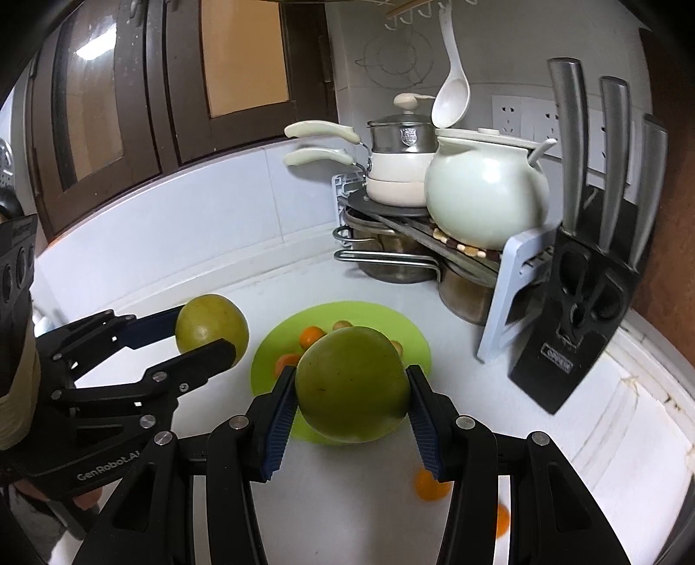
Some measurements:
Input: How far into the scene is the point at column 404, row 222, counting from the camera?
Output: ~38 centimetres
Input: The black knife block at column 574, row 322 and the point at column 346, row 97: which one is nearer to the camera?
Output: the black knife block at column 574, row 322
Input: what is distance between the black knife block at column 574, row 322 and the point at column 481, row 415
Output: ~14 centimetres
